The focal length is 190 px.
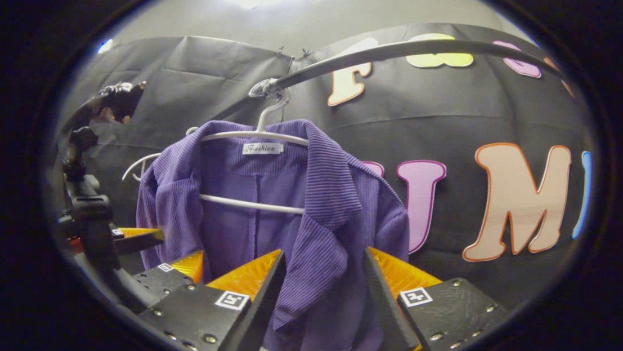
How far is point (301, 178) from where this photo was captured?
0.210 m

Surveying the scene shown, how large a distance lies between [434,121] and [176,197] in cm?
54.6

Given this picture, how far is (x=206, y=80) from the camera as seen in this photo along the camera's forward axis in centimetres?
61.2

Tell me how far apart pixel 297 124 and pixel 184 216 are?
0.187 metres

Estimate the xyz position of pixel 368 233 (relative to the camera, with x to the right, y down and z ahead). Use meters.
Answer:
(0.058, 0.067, 0.167)

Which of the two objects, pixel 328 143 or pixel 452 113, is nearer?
pixel 328 143

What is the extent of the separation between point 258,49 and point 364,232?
114.5cm

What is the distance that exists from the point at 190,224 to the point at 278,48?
1.166 m

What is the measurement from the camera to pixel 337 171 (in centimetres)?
17.3

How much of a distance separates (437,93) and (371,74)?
0.260 meters

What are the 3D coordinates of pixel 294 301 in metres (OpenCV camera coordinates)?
(-0.020, 0.149, 0.144)

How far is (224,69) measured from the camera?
65.8cm

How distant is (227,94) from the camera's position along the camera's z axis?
669mm

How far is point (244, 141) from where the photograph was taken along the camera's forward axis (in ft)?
0.712

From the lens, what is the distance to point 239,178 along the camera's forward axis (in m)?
0.219

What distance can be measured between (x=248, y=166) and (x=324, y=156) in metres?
0.104

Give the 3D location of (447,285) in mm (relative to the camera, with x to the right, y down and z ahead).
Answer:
(69, 65, 56)

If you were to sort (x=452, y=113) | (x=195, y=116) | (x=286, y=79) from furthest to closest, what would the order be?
1. (x=195, y=116)
2. (x=452, y=113)
3. (x=286, y=79)

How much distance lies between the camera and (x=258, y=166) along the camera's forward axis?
0.221m

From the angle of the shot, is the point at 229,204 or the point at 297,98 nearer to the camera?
the point at 229,204

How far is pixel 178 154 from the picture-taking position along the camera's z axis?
0.179m

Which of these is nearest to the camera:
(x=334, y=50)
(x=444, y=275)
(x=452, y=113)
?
(x=444, y=275)

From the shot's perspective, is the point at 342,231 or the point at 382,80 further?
the point at 382,80
